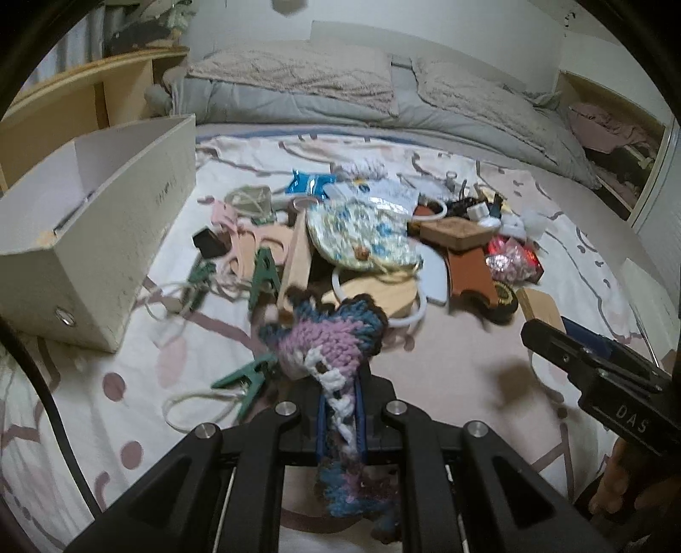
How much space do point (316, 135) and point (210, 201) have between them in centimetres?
26.0

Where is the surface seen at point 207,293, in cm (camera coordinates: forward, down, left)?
(20.9, 0.1, 11.4)

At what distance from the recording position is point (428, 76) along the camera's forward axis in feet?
2.256

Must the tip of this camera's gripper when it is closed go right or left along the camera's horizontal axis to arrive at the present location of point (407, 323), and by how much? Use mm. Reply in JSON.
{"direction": "right", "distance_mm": 51}

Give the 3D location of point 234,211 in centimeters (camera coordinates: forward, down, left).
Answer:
(25.9, -8.7, 11.2)

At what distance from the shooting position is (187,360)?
0.543 ft

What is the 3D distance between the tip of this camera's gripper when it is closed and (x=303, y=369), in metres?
0.038

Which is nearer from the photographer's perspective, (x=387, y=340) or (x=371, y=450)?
(x=371, y=450)

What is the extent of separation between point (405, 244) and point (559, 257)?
313mm

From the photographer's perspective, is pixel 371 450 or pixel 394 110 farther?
pixel 394 110

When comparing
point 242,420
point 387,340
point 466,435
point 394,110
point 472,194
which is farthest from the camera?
point 394,110

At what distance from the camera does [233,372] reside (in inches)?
6.22

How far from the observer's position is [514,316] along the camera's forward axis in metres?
0.227

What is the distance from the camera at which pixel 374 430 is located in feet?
0.227

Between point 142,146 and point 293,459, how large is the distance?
0.443m

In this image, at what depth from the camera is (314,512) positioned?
0.362 ft

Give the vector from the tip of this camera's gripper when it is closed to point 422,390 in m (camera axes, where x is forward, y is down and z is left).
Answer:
(0.040, 0.035, -0.061)

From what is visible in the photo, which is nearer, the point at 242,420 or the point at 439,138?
the point at 242,420

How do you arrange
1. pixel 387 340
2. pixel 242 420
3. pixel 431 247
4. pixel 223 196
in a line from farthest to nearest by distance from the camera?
pixel 223 196, pixel 431 247, pixel 387 340, pixel 242 420

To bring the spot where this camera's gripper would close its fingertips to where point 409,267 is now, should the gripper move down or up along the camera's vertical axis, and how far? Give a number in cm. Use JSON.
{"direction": "up", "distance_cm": 5.6}

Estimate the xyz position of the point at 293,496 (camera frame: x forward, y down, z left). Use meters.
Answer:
(0.116, 0.118, 0.026)

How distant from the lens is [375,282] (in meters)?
0.207

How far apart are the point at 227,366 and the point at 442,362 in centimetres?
16.0

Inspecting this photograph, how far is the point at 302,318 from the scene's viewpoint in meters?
0.110

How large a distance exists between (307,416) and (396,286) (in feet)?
0.487

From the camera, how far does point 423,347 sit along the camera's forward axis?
19.4 centimetres

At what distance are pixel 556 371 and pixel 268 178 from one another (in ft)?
1.487
